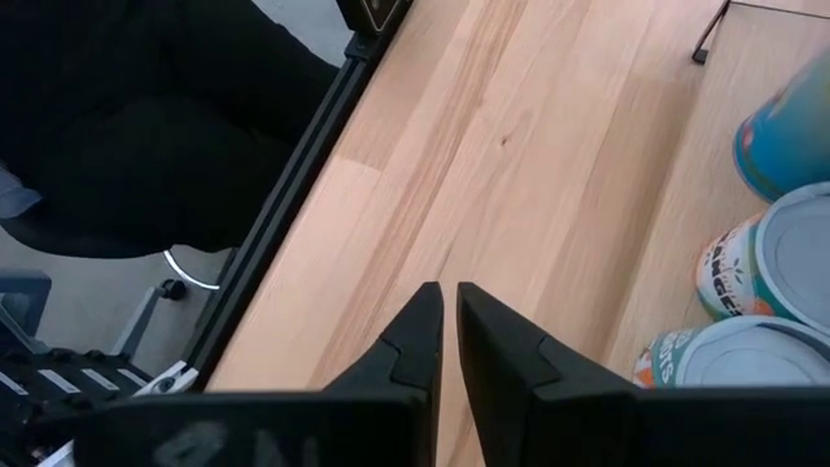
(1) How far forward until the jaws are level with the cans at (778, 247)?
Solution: 0.064 m from the fingertips.
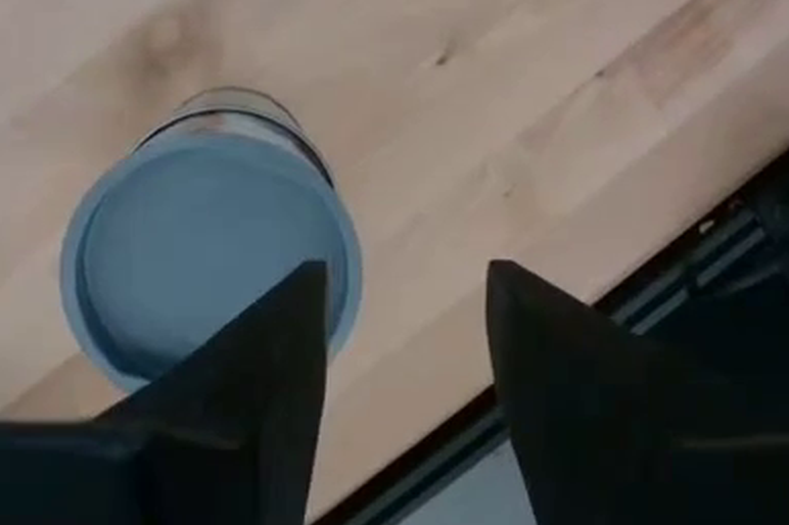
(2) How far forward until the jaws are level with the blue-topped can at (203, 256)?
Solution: 0.042 m from the fingertips.
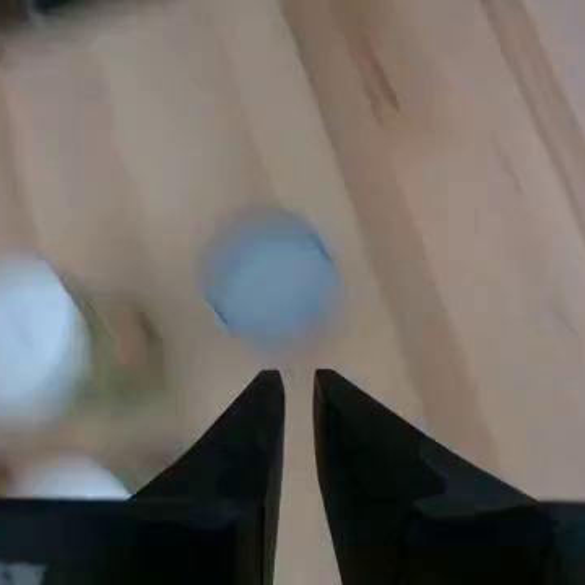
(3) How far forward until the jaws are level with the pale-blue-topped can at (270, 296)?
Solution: 0.142 m from the fingertips.
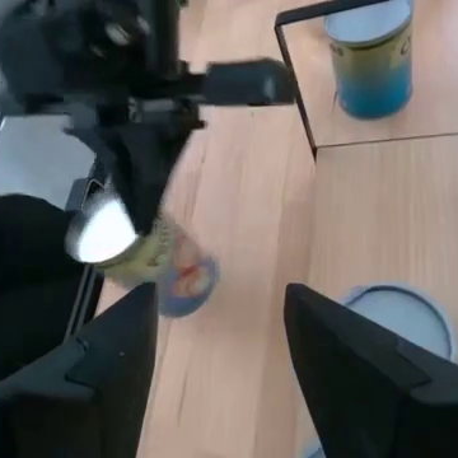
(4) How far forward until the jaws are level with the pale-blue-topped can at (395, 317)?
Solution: 0.106 m from the fingertips.
